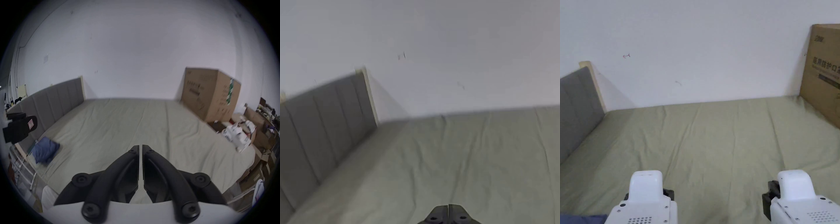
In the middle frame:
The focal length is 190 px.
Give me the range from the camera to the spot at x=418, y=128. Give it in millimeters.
1021 millimeters
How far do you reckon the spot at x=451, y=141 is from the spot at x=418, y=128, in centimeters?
25.9 centimeters
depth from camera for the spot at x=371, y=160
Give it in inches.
31.2 inches
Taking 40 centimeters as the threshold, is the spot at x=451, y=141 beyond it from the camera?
Yes
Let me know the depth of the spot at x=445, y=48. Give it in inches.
41.5 inches
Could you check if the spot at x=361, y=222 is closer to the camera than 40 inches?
Yes
